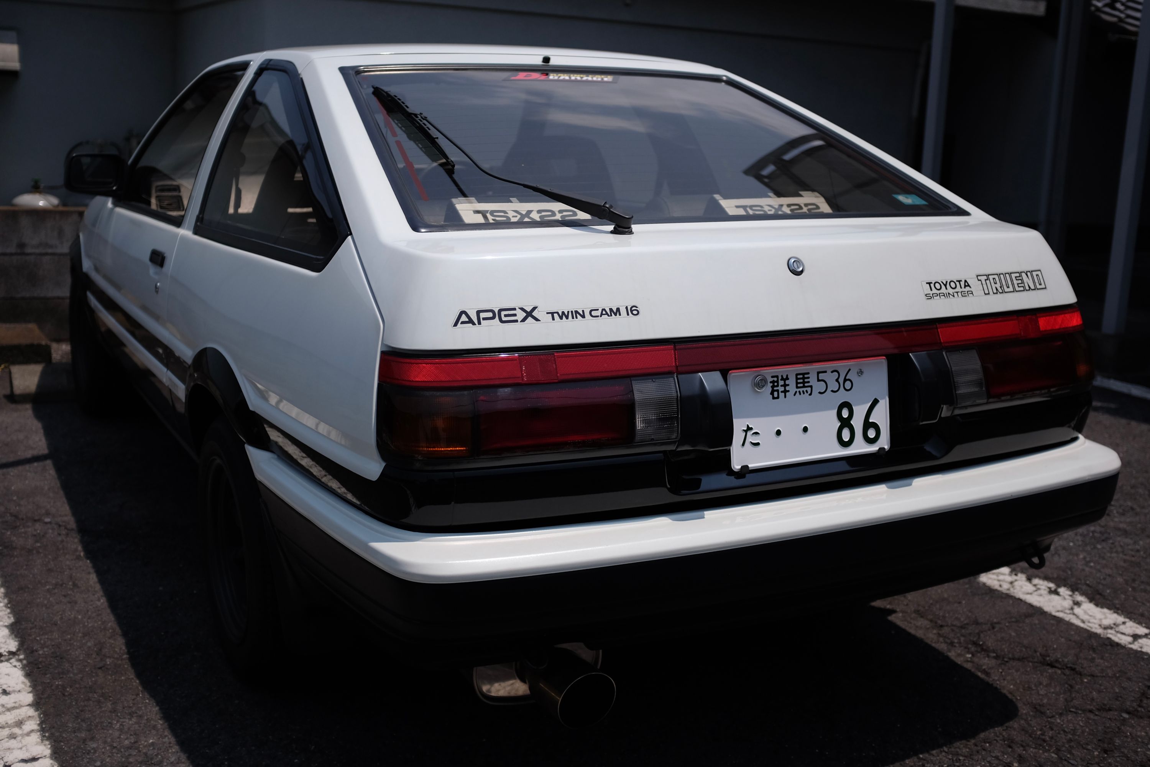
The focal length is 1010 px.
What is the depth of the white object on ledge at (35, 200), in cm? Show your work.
Opposite edges: (12, 199), (60, 200)
True size ≈ 38.6 cm
Size in the image = √((60 − 12)² + (200 − 199)²) = 48 px
Distance = focal length × true size ÷ size in the image = 1010 × 38.6 ÷ 48 = 812.2 cm
